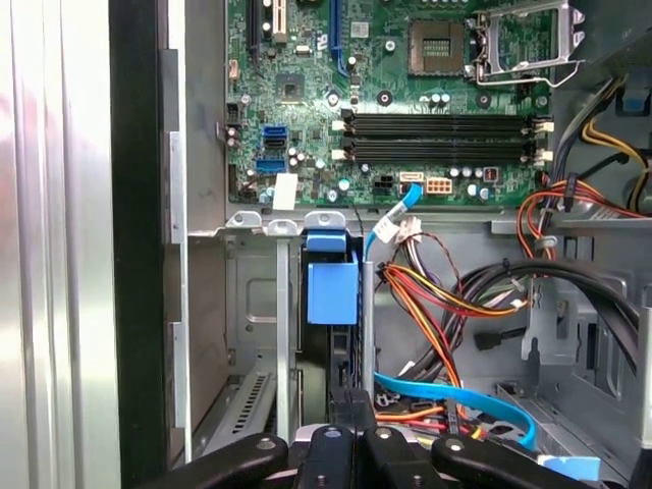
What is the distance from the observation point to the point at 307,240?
0.165m

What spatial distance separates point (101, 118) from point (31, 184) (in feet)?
0.264

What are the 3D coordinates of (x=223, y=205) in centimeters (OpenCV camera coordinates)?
(-8.0, -3.5, 31.3)

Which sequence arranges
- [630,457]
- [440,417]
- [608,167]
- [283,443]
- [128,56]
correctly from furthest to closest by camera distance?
[608,167] → [630,457] → [440,417] → [128,56] → [283,443]

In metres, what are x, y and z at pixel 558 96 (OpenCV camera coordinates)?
(0.183, -0.120, 0.313)

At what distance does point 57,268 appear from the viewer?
1.090 ft

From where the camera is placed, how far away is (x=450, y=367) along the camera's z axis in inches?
10.11

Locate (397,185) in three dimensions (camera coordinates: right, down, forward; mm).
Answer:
(55, -49, 307)

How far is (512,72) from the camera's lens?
0.298m

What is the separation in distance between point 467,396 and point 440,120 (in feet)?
0.642

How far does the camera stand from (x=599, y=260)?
24.8 centimetres

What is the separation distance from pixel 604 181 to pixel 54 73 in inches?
17.68

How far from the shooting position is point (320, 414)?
179 millimetres

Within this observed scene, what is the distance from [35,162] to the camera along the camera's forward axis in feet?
1.072

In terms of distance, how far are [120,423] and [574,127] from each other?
0.336 metres

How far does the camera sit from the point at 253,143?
1.006ft

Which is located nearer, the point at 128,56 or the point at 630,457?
the point at 128,56

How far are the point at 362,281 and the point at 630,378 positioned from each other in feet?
0.542

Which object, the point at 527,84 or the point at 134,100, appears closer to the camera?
the point at 134,100

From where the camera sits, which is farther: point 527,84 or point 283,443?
point 527,84

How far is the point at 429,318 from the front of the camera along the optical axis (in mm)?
261

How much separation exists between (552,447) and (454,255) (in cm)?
14.5

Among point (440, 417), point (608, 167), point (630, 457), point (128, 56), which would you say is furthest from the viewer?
point (608, 167)
